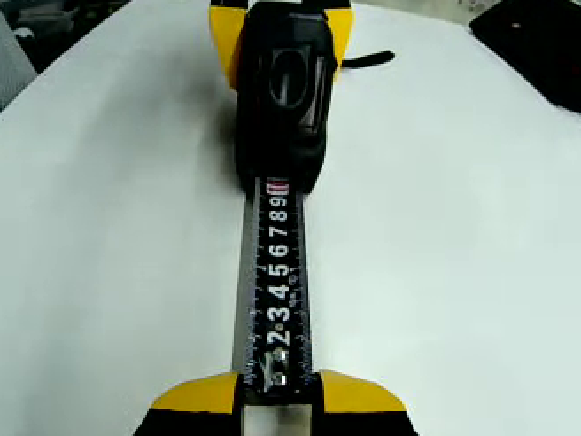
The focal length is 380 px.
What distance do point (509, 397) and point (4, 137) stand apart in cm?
34.0

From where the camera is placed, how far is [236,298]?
15.3 centimetres

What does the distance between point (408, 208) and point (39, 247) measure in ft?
0.639

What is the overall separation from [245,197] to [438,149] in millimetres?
139

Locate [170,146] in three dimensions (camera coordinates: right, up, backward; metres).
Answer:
(-0.073, 0.043, -0.217)

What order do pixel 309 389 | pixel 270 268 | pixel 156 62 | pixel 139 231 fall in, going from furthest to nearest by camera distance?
pixel 156 62
pixel 139 231
pixel 270 268
pixel 309 389

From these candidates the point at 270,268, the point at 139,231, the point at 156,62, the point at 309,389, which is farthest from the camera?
the point at 156,62

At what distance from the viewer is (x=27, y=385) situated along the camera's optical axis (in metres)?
0.111

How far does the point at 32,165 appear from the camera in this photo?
19.3 cm

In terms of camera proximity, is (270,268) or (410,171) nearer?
(270,268)

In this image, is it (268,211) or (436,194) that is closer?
(268,211)

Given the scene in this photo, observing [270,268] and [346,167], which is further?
[346,167]

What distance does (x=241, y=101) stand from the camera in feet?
0.567

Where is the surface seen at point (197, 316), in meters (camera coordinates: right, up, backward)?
(-0.037, -0.040, -0.146)

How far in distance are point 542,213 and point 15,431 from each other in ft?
1.006

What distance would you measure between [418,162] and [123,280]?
0.186m

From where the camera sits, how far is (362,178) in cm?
21.3

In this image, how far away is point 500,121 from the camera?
285 mm

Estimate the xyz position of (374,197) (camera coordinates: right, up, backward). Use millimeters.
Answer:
(46, 11, -203)

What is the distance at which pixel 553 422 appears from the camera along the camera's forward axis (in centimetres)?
11.9

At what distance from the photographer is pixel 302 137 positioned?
0.560 ft

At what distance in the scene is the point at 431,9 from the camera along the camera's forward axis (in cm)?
301.9

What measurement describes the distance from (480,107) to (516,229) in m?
0.149
